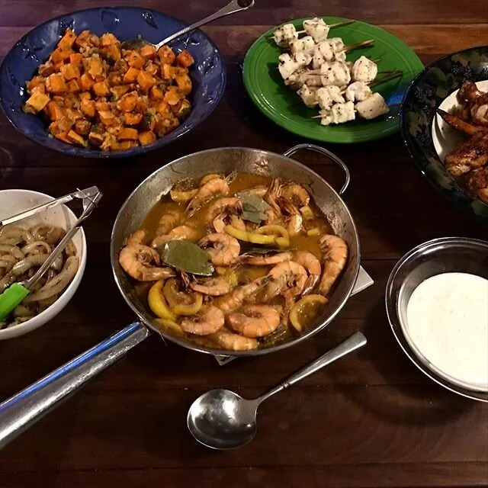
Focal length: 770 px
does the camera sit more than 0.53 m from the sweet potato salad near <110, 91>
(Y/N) Y.
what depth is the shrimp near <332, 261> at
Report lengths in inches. The depth is 36.0 in.
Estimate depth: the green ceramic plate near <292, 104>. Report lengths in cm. About 111.5 cm.
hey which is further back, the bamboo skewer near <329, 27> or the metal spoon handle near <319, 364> The bamboo skewer is more distant.
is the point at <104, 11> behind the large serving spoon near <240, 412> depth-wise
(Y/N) Y.
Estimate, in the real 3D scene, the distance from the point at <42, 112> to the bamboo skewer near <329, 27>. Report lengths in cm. 46.7 cm
